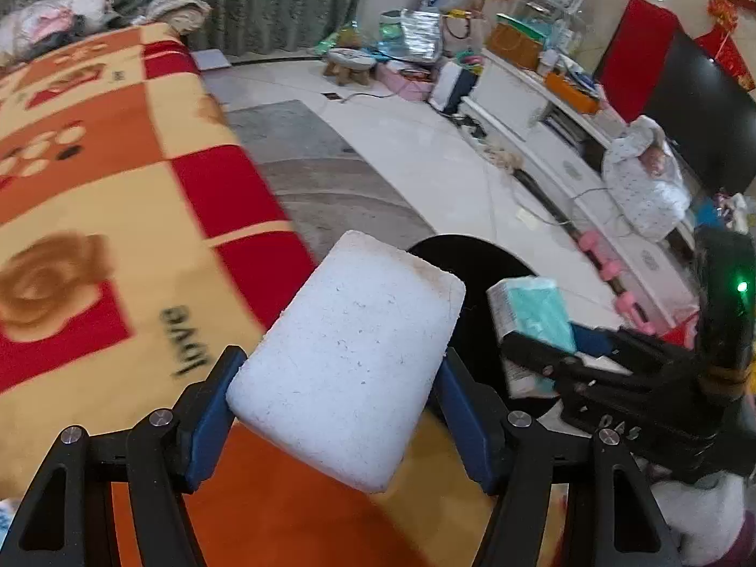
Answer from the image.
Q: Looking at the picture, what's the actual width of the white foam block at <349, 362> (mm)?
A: The real width of the white foam block at <349, 362> is roughly 53mm.
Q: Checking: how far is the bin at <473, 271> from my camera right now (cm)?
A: From the lens, the bin at <473, 271> is about 34.0cm away.
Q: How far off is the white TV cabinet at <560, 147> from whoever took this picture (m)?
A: In camera coordinates, the white TV cabinet at <560, 147> has a depth of 1.176m.
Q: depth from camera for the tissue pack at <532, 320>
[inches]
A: The tissue pack at <532, 320> appears at a camera distance of 6.7in.
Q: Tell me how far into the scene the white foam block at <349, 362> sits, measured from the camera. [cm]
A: The white foam block at <349, 362> has a depth from the camera of 9.7cm.
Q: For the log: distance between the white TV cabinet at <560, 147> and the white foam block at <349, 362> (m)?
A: Between the white TV cabinet at <560, 147> and the white foam block at <349, 362>, the distance is 1.575m.
